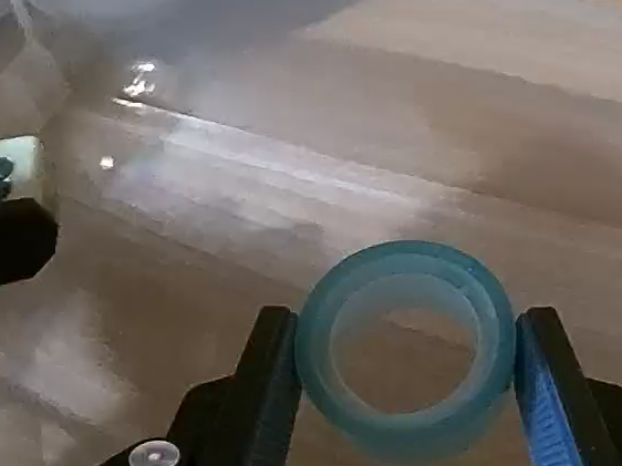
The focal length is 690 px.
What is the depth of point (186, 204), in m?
0.209
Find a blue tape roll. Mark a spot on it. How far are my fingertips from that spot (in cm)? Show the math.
Where the fingertips would meet: pixel (407, 349), depth: about 12.9 cm
Blue tape roll: pixel (386, 277), depth: about 12.3 cm
Ahead = object depth - fingertip depth = 12.3 - 12.9 = -0.6 cm
Right of the fingertips: about -0.4 cm
Down from the fingertips: about -1.5 cm
Total distance = sqrt(ahead^2 + right^2 + down^2) = sqrt((-0.6)^2 + (-0.4)^2 + (-1.5)^2) = 1.7 cm
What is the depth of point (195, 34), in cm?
19.7
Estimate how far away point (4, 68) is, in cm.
21.7
